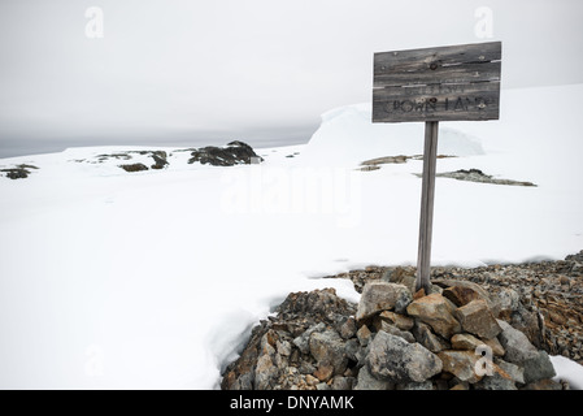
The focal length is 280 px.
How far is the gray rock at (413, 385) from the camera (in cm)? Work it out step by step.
Endpoints: (397, 386), (433, 386)
Actual size ≈ 35.4 cm
Size in pixels = 433 - 397 = 36 px
Distance = focal length × actual size / size in pixels = 280 × 35.4 / 36 = 275.3 cm
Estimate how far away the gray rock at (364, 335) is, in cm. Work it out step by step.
Endpoints: (363, 324), (363, 346)
Actual size ≈ 25.3 cm
Size in pixels = 346 - 324 = 22 px
Distance = focal length × actual size / size in pixels = 280 × 25.3 / 22 = 322.0 cm
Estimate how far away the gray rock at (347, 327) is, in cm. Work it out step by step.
Endpoints: (348, 316), (348, 339)
Actual size ≈ 27.5 cm
Size in pixels = 339 - 316 = 23 px
Distance = focal length × actual size / size in pixels = 280 × 27.5 / 23 = 334.8 cm
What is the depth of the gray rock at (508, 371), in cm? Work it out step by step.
Endpoints: (495, 364), (524, 377)
Actual size ≈ 32.5 cm
Size in pixels = √((524 - 495)² + (377 - 364)²) = 32 px
Distance = focal length × actual size / size in pixels = 280 × 32.5 / 32 = 284.4 cm
